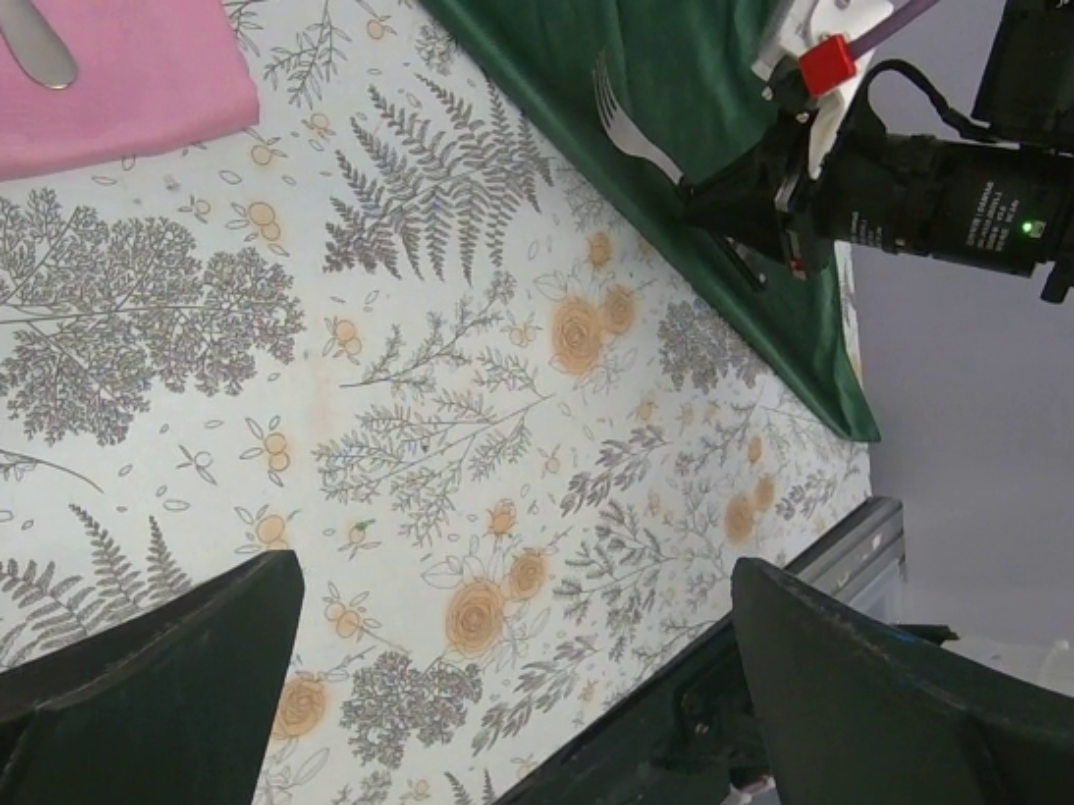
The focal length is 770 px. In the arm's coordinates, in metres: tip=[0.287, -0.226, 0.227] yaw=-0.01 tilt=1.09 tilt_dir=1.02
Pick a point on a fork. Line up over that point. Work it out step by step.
Fork: pixel (625, 118)
Going straight down, the gripper lands at: (146, 515)
Gap right in the picture ~ 0.266 m
Gap up in the picture ~ 0.230 m
Picture right, in the arm's axes = (cos(yaw), sin(yaw)) = (cos(-0.01), sin(-0.01)) = (1.000, -0.010)
Picture up, in the arm's axes = (-sin(yaw), cos(yaw)) = (0.010, 1.000)
Move = gap right * picture right + gap up * picture up = 0.266 * (1.000, -0.010) + 0.230 * (0.010, 1.000) = (0.268, 0.227) m
Goal = tip + move = (0.287, -0.226) + (0.268, 0.227) = (0.555, 0.001) m
Distance to move = sqrt(0.268**2 + 0.227**2) = 0.351 m
Lined up to begin with (within 0.02 m)? 0.351 >= 0.02, so no
